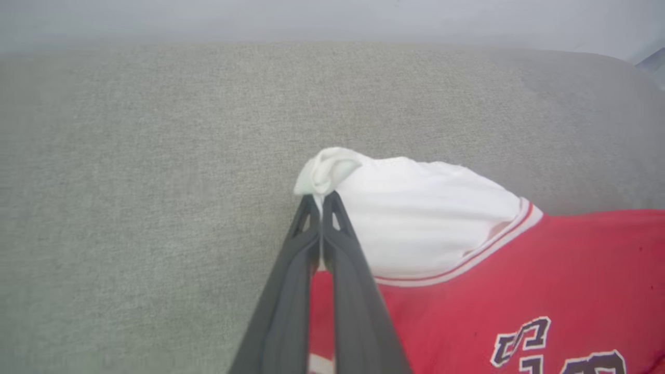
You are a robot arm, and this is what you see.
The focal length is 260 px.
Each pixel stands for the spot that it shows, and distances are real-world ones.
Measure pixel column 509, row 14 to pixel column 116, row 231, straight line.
724 mm
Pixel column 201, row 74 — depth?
It's roughly 254 mm from the lens.
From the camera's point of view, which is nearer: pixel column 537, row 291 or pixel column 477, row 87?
Pixel column 537, row 291, it seems.
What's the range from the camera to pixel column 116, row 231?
It's about 179 mm away.
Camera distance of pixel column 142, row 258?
That's 174 mm.
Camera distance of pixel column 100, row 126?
212 mm, roughly.
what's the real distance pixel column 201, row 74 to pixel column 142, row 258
It comes to 179 mm.
